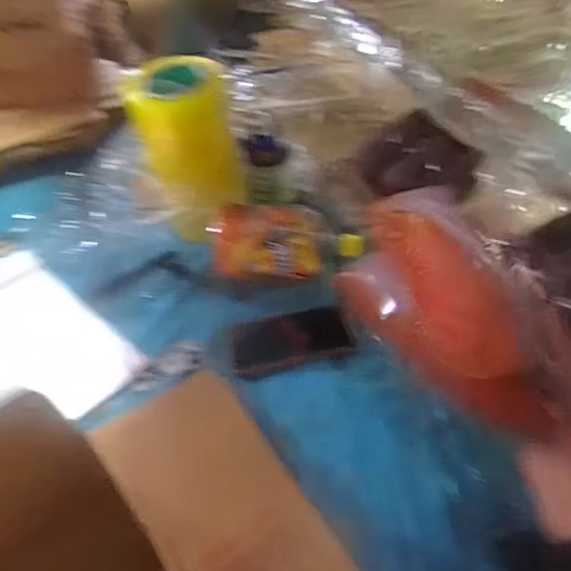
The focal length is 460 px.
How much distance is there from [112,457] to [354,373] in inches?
11.14

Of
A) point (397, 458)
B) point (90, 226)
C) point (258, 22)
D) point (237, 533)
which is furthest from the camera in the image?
point (258, 22)

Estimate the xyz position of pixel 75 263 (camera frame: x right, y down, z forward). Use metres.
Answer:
(-0.298, -0.031, 0.656)

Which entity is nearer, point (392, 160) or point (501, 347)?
point (501, 347)

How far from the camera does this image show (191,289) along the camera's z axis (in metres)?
0.664

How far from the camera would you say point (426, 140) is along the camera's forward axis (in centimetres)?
74.4

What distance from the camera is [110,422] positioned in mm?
492

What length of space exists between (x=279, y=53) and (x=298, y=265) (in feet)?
2.371

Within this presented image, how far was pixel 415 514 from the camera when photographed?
1.518ft

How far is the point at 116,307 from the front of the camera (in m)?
0.618

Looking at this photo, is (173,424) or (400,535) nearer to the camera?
(400,535)

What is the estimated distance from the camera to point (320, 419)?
531 mm

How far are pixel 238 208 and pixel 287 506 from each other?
358 mm

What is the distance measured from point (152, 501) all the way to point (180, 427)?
8.0 cm

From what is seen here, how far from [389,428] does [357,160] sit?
46.9 centimetres

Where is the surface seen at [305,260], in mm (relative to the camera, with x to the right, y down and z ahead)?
(28, -34, 625)

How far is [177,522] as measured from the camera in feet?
1.454

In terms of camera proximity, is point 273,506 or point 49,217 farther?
point 49,217

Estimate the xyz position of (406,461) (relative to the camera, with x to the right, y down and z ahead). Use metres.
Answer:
(0.129, 0.188, 0.494)

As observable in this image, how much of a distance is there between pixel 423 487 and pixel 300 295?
30.4 cm

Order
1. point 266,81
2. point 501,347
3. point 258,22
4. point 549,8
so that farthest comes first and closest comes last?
point 258,22
point 266,81
point 549,8
point 501,347

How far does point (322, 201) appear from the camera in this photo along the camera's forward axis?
0.829m

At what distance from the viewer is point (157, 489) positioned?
45.5 centimetres
